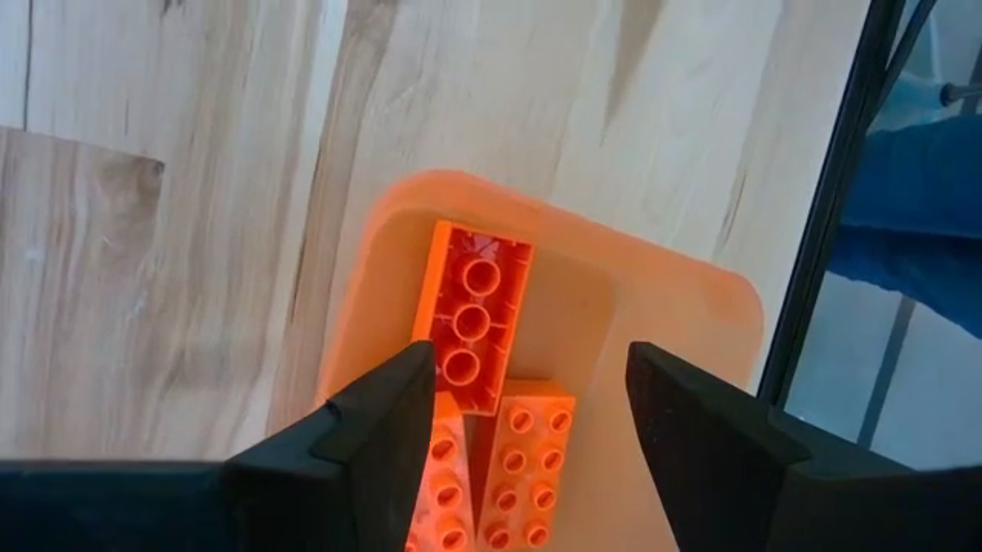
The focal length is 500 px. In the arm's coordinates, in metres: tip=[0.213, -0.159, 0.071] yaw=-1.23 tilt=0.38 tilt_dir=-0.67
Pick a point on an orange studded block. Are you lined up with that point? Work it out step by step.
Orange studded block: pixel (479, 262)
Going straight down, the gripper lands at: (465, 311)
Error right in the image ≈ 0.006 m
Error up in the image ≈ 0.016 m
Image right, in the arm's axes = (cos(yaw), sin(yaw)) = (cos(-1.23), sin(-1.23)) = (0.334, -0.942)
Image up, in the arm's axes = (-sin(yaw), cos(yaw)) = (0.942, 0.334)
Move = error right * image right + error up * image up = 0.006 * (0.334, -0.942) + 0.016 * (0.942, 0.334) = (0.017, 0.000) m
New position = tip + move = (0.213, -0.159) + (0.017, 0.000) = (0.230, -0.159) m
Length of the move = sqrt(0.017^2 + 0.000^2) = 0.017 m
Lined up (within 0.02 m)? 0.017 < 0.02, so yes
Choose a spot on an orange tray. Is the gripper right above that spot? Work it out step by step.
Orange tray: pixel (619, 292)
Going straight down, the gripper lands at: (465, 311)
Error right in the image ≈ 0.080 m
Error up in the image ≈ -0.003 m
Image right, in the arm's axes = (cos(yaw), sin(yaw)) = (cos(-1.23), sin(-1.23)) = (0.334, -0.942)
Image up, in the arm's axes = (-sin(yaw), cos(yaw)) = (0.942, 0.334)
Move = error right * image right + error up * image up = 0.080 * (0.334, -0.942) + (-0.003) * (0.942, 0.334) = (0.024, -0.076) m
New position = tip + move = (0.213, -0.159) + (0.024, -0.076) = (0.237, -0.235) m
Length of the move = sqrt(0.024^2 + (-0.076)^2) = 0.080 m
Lined up (within 0.02 m)? 0.080 >= 0.02, so no
